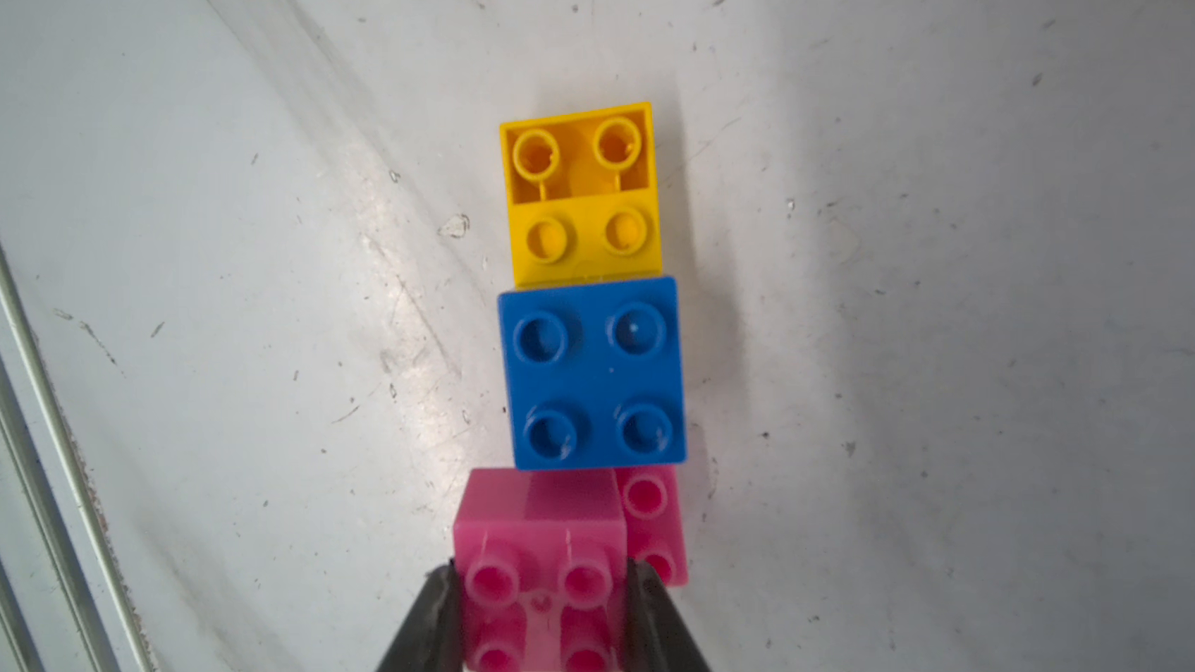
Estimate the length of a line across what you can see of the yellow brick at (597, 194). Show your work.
Real span ≈ 3.0 cm
Opposite edges: (508, 204), (657, 188)
Span in the image = √((657 − 508)² + (204 − 188)²) = 150 px
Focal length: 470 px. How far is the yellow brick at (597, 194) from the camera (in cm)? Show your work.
Distance from the camera = focal length × real span / span in the image = 470 × 3.0 / 150 = 9.4 cm
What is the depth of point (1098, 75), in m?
0.100
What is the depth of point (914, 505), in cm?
11.7
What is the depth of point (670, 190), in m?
0.114
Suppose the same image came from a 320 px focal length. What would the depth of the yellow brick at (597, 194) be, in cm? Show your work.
Distance from the camera = focal length × real span / span in the image = 320 × 3.0 / 150 = 6.4 cm
